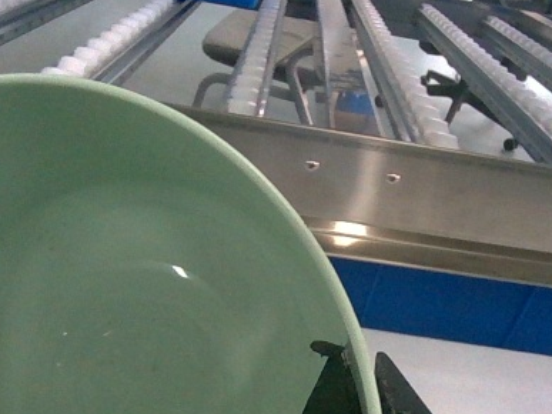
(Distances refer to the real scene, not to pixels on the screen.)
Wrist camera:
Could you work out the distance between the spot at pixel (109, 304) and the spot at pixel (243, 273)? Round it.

About 3 cm apart.

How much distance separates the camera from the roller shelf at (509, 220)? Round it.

Depth: 42 cm.

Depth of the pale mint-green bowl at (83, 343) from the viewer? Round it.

Approximately 13 cm.

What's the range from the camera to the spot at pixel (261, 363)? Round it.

About 12 cm from the camera.

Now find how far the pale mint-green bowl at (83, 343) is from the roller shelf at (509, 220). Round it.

Looks like 36 cm.

